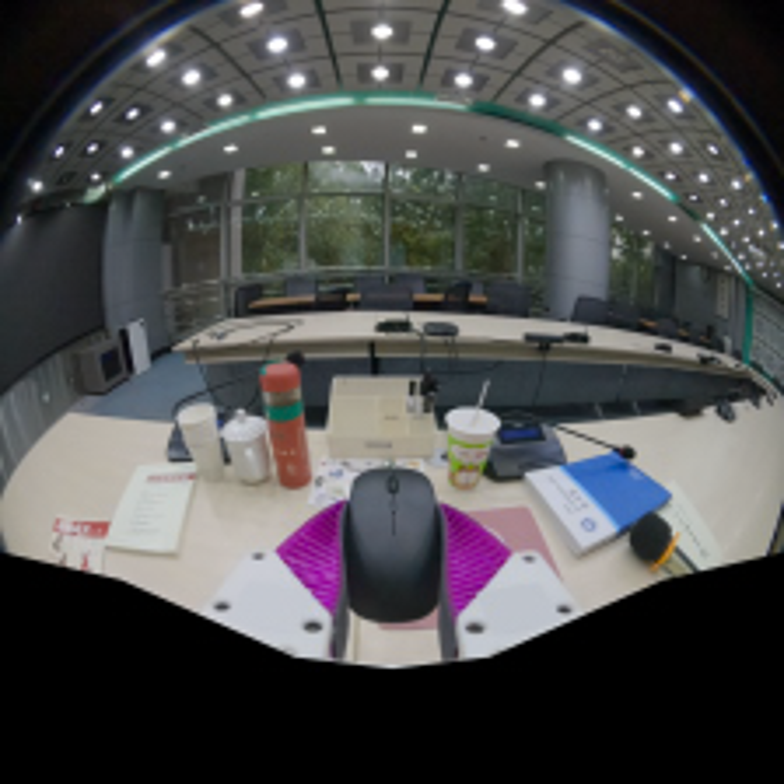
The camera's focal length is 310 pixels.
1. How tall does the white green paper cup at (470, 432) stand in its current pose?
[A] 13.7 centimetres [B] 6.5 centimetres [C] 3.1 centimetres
A
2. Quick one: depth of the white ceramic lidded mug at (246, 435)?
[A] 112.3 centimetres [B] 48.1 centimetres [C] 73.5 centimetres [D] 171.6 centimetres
B
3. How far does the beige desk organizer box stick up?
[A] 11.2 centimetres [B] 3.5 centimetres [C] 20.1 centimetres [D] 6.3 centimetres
A
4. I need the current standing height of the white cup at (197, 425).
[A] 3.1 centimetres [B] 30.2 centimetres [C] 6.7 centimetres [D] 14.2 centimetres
D
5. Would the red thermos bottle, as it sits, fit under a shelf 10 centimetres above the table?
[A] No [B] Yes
A
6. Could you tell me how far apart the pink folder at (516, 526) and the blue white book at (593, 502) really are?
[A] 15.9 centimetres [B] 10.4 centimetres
A
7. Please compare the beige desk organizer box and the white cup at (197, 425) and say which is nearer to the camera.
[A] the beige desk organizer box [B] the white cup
B
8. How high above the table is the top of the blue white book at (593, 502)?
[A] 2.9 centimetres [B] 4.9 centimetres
A
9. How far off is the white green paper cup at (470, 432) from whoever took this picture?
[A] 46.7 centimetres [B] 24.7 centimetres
A
